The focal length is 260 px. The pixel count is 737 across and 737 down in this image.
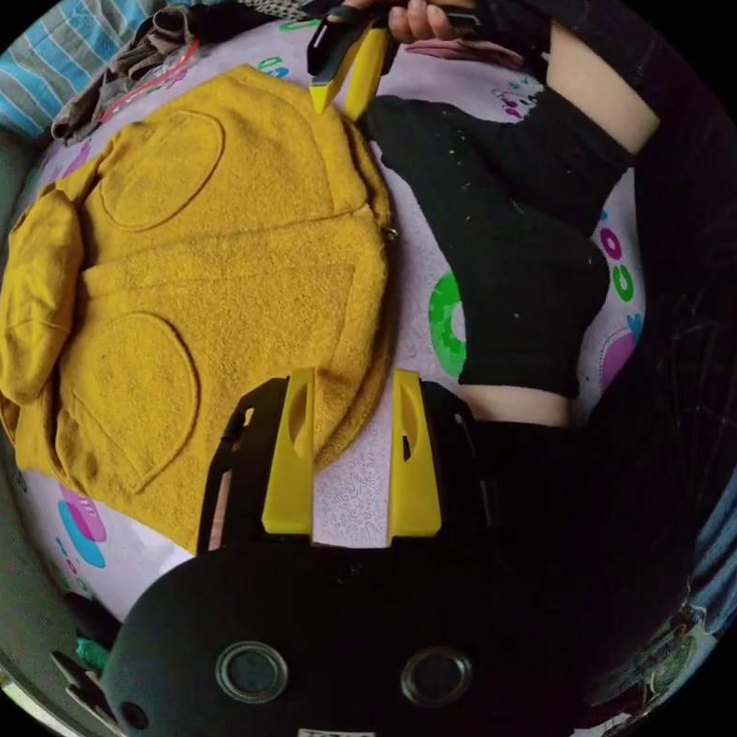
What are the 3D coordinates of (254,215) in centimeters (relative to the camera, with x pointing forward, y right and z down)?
(21.6, -10.7, -15.1)

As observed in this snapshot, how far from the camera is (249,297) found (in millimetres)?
214

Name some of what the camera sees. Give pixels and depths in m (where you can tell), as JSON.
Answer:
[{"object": "orange hooded jacket", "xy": [217, 275], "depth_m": 0.213}, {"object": "patterned bed sheet", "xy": [417, 247]}]

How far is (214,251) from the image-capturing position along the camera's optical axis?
0.209m

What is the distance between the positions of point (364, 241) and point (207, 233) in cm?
15.9

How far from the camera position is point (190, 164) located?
20.9 cm

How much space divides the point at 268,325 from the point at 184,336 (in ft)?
0.296

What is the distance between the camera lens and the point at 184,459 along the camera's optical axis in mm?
215

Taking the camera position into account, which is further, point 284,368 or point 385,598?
point 284,368

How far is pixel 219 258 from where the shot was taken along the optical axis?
0.210 m

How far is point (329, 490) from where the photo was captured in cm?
21.8

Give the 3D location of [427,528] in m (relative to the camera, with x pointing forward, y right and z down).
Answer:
(0.063, 0.017, 0.043)

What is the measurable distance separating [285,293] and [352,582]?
215mm

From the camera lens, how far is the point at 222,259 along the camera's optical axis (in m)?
0.211

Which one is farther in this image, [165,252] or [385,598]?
[165,252]

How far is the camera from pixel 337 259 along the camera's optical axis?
0.213m

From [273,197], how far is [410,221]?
0.136 meters
